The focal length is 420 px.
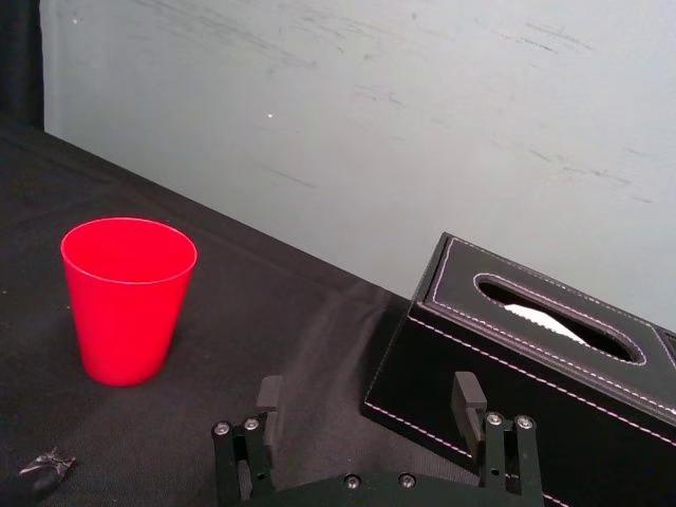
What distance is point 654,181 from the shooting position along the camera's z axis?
1.844ft

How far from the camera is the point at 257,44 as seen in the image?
652mm

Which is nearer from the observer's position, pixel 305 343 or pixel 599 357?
pixel 599 357

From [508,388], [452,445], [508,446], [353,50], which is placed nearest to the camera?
[508,446]

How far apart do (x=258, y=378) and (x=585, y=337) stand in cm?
22.3

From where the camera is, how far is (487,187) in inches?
24.79

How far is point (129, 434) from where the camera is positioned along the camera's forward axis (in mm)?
216

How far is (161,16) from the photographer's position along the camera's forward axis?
680mm

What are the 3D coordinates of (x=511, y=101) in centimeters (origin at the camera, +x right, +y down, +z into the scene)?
(23.7, -22.1, 57.8)

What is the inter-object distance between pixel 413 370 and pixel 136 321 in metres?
0.15

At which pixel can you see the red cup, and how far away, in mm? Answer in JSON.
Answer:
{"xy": [129, 296], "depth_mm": 195}

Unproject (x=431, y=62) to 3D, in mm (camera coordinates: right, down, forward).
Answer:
(127, -281, 589)

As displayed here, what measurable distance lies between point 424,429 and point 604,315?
15.7cm

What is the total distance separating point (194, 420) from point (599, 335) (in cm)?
26.5

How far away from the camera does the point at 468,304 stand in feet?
0.80

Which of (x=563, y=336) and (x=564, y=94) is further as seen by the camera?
(x=564, y=94)

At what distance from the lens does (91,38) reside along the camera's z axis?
0.73 meters

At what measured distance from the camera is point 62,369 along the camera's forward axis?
236mm
